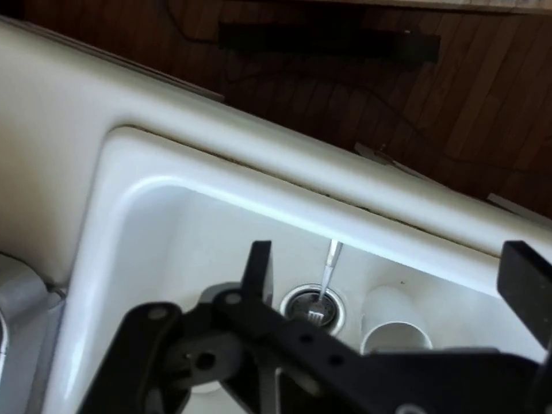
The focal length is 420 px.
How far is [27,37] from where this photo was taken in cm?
47.6

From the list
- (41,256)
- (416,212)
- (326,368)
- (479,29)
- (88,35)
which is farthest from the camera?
(88,35)

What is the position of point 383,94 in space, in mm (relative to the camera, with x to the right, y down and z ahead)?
(345, -359, 1328)

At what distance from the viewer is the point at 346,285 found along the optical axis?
0.704m

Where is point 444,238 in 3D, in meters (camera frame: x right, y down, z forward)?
(0.193, 0.036, 0.469)

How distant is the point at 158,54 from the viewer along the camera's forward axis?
4.458 feet

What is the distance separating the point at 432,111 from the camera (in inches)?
52.20

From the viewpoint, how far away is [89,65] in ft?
1.545

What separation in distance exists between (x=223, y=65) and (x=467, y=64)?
0.768 m

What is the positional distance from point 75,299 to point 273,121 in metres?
0.974

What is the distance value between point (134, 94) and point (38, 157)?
13.5cm

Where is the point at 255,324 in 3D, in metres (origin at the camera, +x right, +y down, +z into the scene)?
(-0.005, 0.029, 0.104)

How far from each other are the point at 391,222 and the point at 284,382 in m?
0.392

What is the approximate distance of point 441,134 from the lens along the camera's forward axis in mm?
1339

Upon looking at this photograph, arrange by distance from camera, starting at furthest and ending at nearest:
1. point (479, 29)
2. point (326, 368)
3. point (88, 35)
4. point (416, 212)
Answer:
point (88, 35)
point (479, 29)
point (416, 212)
point (326, 368)

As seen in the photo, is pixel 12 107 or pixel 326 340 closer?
pixel 326 340

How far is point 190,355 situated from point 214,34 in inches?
53.40

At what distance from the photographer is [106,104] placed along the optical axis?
1.551ft

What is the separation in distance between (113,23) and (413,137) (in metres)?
1.006

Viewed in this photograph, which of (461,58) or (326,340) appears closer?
(326,340)

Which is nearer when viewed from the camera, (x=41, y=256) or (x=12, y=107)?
(x=12, y=107)

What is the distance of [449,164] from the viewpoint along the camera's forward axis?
1.358 m

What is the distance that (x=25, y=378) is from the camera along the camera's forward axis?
482 millimetres
